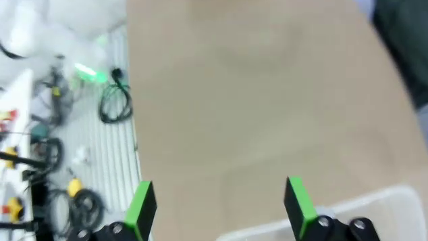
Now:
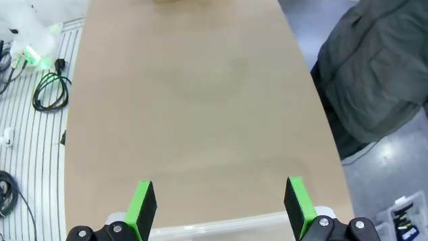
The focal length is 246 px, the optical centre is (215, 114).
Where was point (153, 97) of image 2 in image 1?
[214, 89]
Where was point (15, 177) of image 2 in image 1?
[98, 191]
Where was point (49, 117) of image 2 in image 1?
[120, 127]
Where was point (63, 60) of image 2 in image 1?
[118, 69]
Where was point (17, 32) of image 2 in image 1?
[63, 57]
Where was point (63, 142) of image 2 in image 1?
[137, 149]
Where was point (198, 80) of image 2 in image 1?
[256, 60]
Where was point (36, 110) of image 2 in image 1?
[105, 124]
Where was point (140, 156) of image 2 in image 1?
[213, 152]
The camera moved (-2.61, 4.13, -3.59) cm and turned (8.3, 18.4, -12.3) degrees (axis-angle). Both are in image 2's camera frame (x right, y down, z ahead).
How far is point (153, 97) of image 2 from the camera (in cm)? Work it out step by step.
In image 1: (214, 89)
Lens distortion: small
Without the rotation = (214, 89) rotated by (-8.3, -18.4, 12.3) degrees = (135, 116)
Disparity in y = 116 - 97 = 19 px
Pixels from centre = 116 - 114 = 2 px
Depth = (focal length * move down - pixels from centre * move ahead) / disparity = (246 * 4.13 - 2 * (-3.59)) / 19 = (1015.98 - (-7.18)) / 19 = 1023.16 / 19 = 53.9 cm
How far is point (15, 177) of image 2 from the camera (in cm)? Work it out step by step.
In image 1: (98, 191)
Lens distortion: too large to triangulate
Estimated depth: about 57.0 cm
